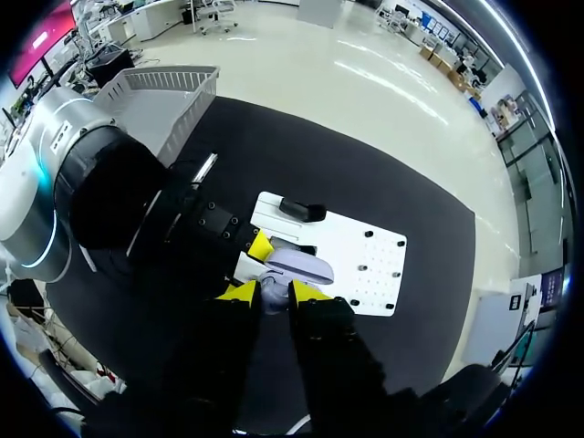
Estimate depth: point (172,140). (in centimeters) 26.7 cm
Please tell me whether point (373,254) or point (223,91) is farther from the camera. point (223,91)
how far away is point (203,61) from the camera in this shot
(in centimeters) 40.6 cm
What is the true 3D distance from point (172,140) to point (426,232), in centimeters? 54.0 cm
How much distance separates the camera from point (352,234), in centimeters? 31.1 cm
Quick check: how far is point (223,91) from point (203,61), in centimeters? 16.7 cm
